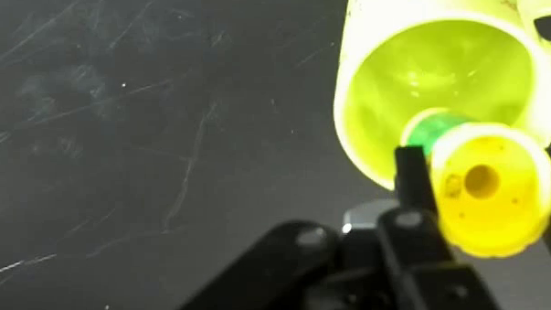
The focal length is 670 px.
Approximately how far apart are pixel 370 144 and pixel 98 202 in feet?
0.725

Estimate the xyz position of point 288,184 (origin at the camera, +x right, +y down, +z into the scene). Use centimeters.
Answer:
(0.8, 1.7, 40.7)

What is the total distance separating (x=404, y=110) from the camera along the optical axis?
308 mm

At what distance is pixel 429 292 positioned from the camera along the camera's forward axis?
0.096 m

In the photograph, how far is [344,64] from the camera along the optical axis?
10.22 inches

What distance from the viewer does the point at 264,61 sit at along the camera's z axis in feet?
1.175

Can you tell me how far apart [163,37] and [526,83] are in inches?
7.46

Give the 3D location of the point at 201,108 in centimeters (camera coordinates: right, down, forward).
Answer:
(-4.0, -2.6, 38.2)

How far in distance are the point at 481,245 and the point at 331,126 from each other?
0.226m

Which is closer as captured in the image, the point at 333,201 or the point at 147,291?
the point at 333,201

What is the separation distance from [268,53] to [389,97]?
0.256 feet

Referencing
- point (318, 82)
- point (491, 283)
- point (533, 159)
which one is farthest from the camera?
point (491, 283)

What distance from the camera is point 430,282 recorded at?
0.324ft

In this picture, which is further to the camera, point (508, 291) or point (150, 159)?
point (508, 291)

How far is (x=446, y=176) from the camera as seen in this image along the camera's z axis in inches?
6.27

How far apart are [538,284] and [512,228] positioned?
0.312 m

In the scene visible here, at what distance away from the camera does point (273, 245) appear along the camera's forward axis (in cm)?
11.9

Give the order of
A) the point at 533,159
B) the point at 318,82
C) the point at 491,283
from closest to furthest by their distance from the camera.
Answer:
the point at 533,159 < the point at 318,82 < the point at 491,283

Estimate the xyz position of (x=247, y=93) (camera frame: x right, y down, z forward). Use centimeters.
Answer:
(-1.5, -3.4, 37.2)

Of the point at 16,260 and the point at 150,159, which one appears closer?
the point at 150,159

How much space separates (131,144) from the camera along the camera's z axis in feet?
1.322

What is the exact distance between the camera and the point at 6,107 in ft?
1.304

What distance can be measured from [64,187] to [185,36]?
5.30 inches
